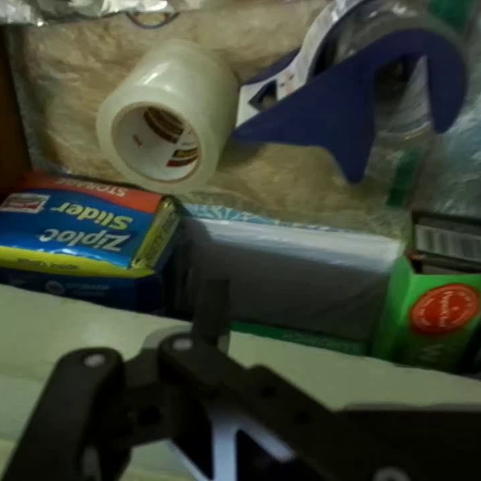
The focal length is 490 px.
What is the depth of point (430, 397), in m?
0.213
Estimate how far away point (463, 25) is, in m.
0.223
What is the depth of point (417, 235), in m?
0.263
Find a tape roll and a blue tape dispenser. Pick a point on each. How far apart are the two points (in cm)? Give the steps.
Tape roll: pixel (159, 149), depth ~ 25.7 cm
Blue tape dispenser: pixel (314, 99), depth ~ 19.2 cm
Offset across the image ~ 7.5 cm
Depth offset = 25.7 - 19.2 = 6.5 cm
Total distance = sqrt(offset across the image**2 + depth offset**2) = sqrt(7.5**2 + 6.5**2) = 9.9 cm
